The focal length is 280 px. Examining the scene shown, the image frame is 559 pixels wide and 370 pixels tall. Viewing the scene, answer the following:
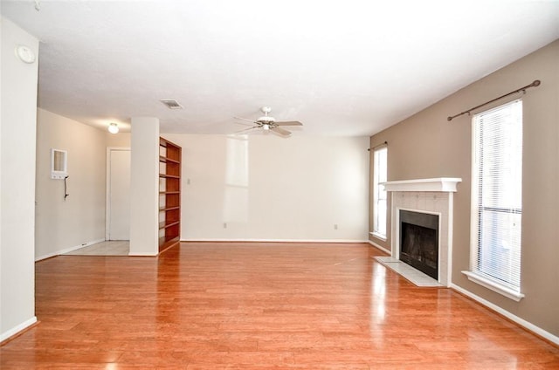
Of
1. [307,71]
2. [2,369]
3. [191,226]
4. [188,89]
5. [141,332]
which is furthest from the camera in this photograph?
[191,226]

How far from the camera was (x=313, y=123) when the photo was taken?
18.1ft

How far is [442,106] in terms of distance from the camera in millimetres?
3951

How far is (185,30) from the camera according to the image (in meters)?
2.29

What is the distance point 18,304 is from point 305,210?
17.2ft

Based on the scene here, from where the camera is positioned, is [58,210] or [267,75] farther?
[58,210]

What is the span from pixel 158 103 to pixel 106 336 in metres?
3.16

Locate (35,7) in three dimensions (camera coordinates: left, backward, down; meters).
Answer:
(1.75, -2.04, -1.27)

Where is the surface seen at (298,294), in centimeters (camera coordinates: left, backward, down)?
(-22, -340, 131)

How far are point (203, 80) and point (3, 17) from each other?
169 cm

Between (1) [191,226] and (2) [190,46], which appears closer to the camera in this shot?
(2) [190,46]

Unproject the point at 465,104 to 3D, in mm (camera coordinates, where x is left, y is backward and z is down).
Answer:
(-2264, -3449, -981)

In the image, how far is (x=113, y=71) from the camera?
310 cm

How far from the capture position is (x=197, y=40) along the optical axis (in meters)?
2.44

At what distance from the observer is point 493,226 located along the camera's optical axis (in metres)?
3.07

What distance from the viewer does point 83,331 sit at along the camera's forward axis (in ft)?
8.20

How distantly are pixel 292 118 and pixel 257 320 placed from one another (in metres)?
3.49

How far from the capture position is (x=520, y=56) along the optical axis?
265 cm

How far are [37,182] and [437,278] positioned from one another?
6.45 m

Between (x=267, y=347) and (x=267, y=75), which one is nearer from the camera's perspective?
(x=267, y=347)

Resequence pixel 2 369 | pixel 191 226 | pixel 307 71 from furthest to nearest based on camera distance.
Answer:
pixel 191 226 → pixel 307 71 → pixel 2 369

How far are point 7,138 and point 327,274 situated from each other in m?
3.89

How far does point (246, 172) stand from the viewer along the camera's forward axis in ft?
22.0
